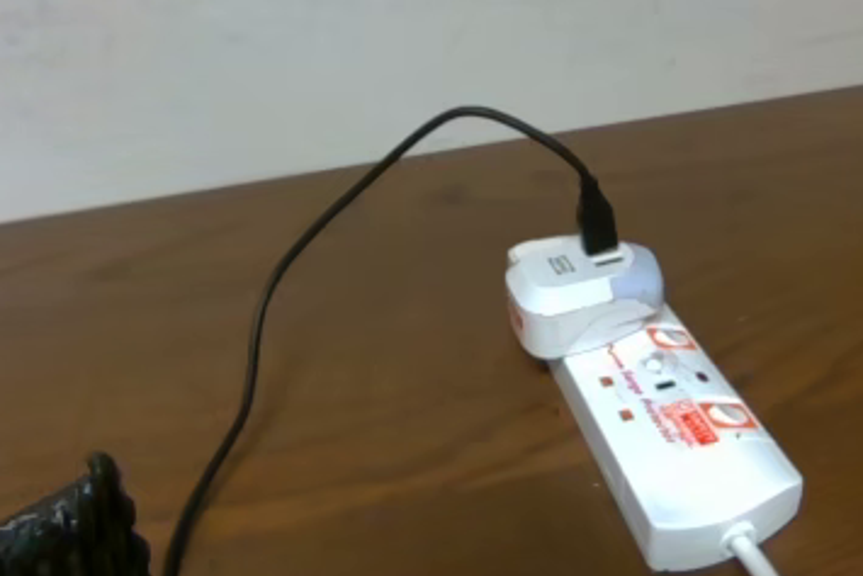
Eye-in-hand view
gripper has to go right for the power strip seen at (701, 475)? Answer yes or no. yes
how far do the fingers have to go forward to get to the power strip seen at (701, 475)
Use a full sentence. Moving straight along its axis, the tool tip reaches the level of the power strip seen at (701, 475) after 155 mm.
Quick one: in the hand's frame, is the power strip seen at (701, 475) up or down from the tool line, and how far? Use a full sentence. The TCP, moving up or down in gripper coordinates to center on the power strip seen at (701, 475), needs to go 121 mm down.
